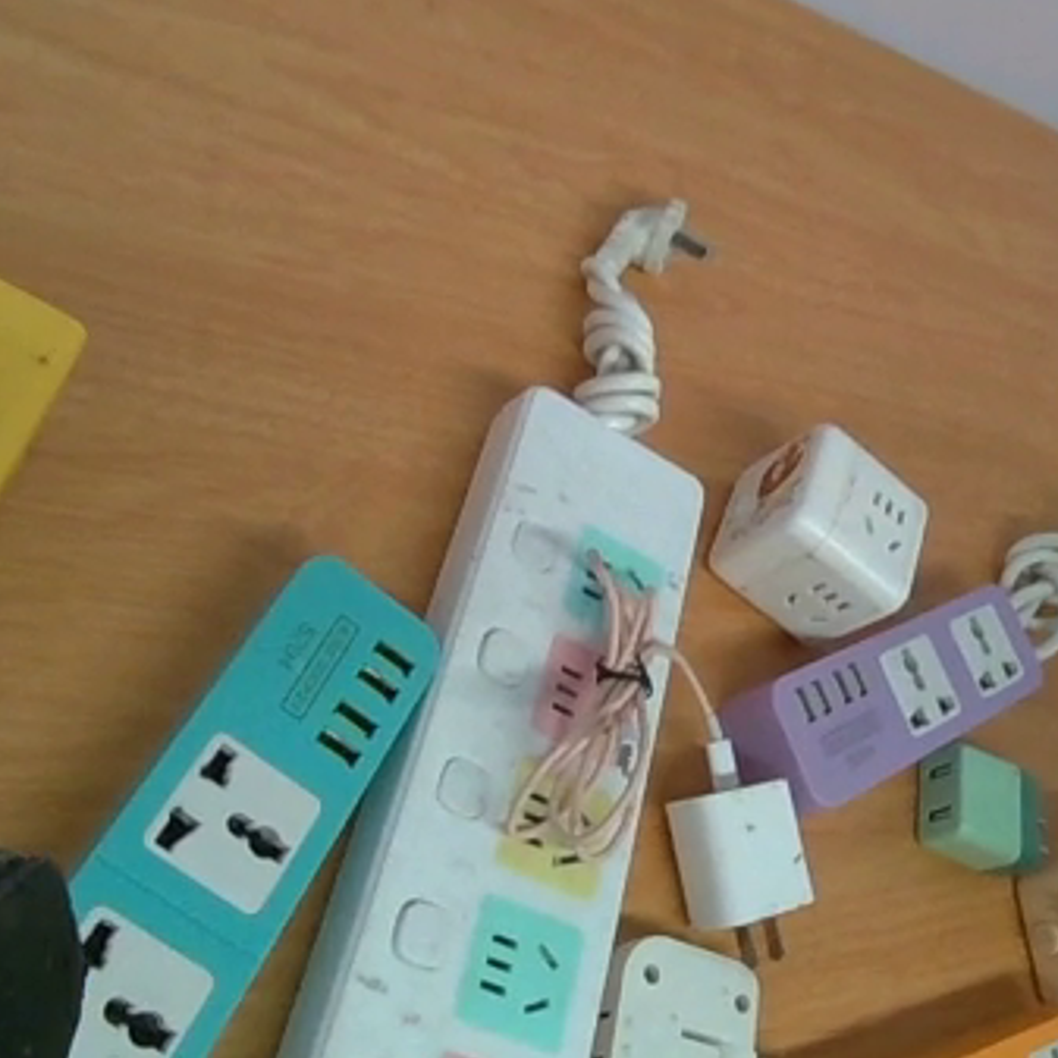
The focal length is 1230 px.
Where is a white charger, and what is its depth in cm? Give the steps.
Location: (824, 529)
Opposite edges: (744, 473), (903, 605)
Apparent size = sqrt((903 - 744)**2 + (605 - 473)**2) = 207 px
Physical size ~ 8.1 cm
Distance from the camera = focal length * physical size / apparent size = 1230 * 8.1 / 207 = 48.1 cm
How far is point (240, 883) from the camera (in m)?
0.298
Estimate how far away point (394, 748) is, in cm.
34.7
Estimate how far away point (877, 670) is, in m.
0.463
